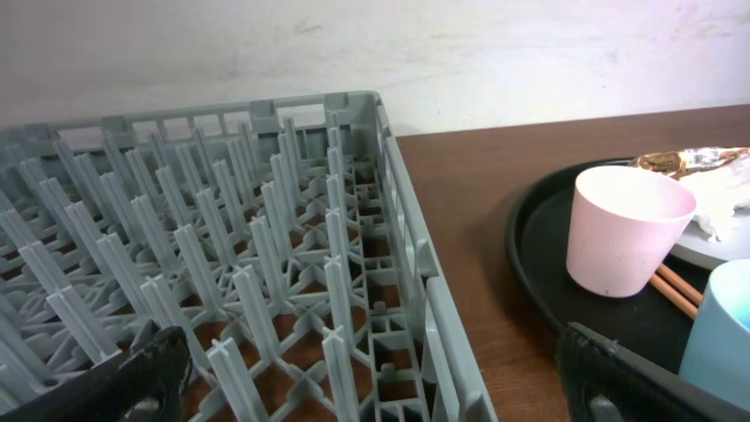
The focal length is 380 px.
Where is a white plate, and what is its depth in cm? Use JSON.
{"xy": [707, 253], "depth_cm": 33.0}
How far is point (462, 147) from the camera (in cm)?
56.2
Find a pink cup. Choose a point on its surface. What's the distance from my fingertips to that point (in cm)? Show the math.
Where the fingertips would meet: at (372, 346), depth ~ 9.5 cm
Pink cup: at (634, 205), depth ~ 29.7 cm
Forward = object depth - fingertip depth = 29.7 - 9.5 = 20.2 cm
Right of the fingertips ~ 20.5 cm
Down from the fingertips ~ -3.9 cm
Distance = sqrt(forward**2 + right**2 + down**2) = sqrt(20.2**2 + 20.5**2 + (-3.9)**2) = 29.0 cm
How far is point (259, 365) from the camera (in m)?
0.253
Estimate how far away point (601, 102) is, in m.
0.607
